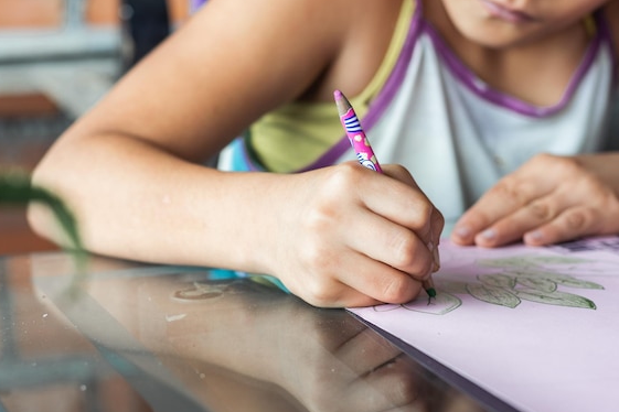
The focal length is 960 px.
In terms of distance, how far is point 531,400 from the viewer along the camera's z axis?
39 centimetres

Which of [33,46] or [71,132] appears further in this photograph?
[33,46]

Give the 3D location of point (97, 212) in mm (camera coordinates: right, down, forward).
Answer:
(-147, 4, 663)

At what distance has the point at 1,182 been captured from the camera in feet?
1.33

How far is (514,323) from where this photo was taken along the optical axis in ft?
1.61

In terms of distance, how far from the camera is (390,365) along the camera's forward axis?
424mm

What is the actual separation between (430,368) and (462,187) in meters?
0.47

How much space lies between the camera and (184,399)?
0.38 m

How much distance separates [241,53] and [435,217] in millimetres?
274

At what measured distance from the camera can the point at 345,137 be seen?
2.77 feet

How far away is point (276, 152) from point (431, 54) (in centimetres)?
17

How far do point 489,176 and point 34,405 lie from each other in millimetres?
601

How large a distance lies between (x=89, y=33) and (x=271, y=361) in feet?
7.33

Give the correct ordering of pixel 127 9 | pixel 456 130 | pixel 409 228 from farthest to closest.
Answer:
pixel 127 9 → pixel 456 130 → pixel 409 228

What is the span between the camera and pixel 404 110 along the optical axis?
86 centimetres

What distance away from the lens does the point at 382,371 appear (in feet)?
1.36

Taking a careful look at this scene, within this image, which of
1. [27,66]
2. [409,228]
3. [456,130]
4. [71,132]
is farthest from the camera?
[27,66]

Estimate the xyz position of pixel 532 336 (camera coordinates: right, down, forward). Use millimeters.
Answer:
(109, 64, 469)

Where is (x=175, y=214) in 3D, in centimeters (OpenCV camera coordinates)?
(-9, 1, 63)

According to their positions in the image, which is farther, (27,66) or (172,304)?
(27,66)

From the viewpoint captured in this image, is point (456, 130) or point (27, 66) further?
point (27, 66)

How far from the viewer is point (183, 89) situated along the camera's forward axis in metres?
0.74

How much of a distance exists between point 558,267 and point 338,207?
176mm
